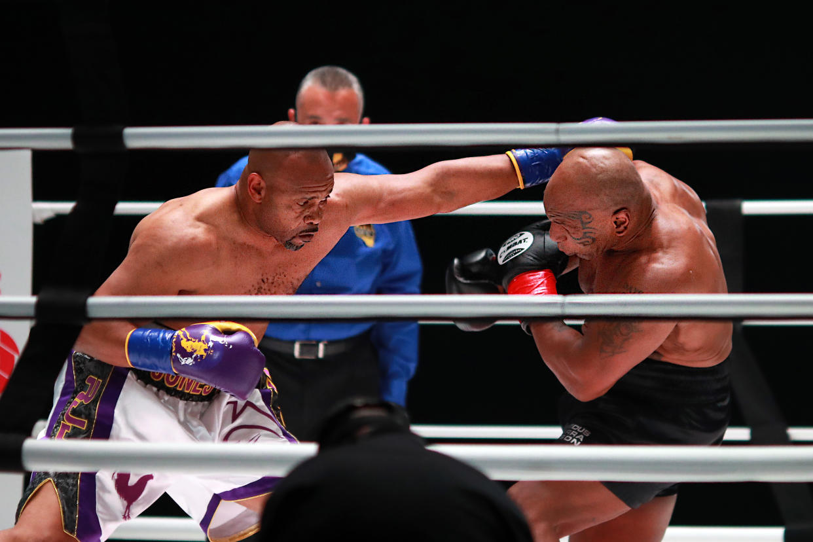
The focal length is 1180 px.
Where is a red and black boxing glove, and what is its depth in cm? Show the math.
Position in the image: (531, 262)
Endpoints: (523, 328), (541, 220)
Size in the image = √((541 − 523)² + (328 − 220)²) = 109 px
Physical size ≈ 21.9 cm
Distance from the camera = focal length × physical size / size in the image = 1180 × 21.9 / 109 = 237.1 cm
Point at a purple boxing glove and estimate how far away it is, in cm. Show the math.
Position in the image: (201, 354)
Endpoints: (124, 343), (264, 364)
Size in the image = √((264 − 124)² + (364 − 343)²) = 142 px
Physical size ≈ 24.6 cm
Distance from the camera = focal length × physical size / size in the image = 1180 × 24.6 / 142 = 204.4 cm
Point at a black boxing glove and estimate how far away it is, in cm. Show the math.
Position in the image: (474, 281)
Endpoints: (470, 330), (476, 250)
Size in the image = √((476 − 470)² + (330 − 250)²) = 80 px
Physical size ≈ 16.5 cm
Distance from the camera = focal length × physical size / size in the image = 1180 × 16.5 / 80 = 243.4 cm
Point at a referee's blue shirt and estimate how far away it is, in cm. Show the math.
Position in the image: (362, 275)
Endpoints: (247, 156), (406, 400)
Size in the image = √((406 − 247)² + (400 − 156)²) = 291 px
Physical size ≈ 73.1 cm
Distance from the camera = focal length × physical size / size in the image = 1180 × 73.1 / 291 = 296.4 cm
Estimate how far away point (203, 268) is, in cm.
228.9
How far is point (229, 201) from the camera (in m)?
2.372
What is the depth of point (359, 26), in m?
3.614
